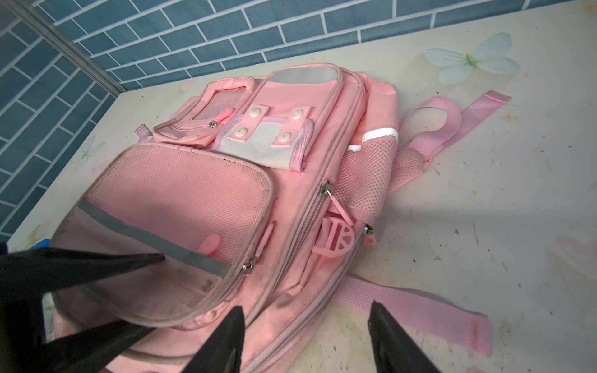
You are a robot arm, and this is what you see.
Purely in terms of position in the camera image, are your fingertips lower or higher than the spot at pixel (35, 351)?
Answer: The fingertips are higher in the camera image.
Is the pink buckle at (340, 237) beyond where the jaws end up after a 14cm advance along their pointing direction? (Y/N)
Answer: N.
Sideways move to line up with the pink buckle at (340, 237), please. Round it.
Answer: Maybe 3cm right.
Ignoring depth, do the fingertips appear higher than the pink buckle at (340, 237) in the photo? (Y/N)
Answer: N.
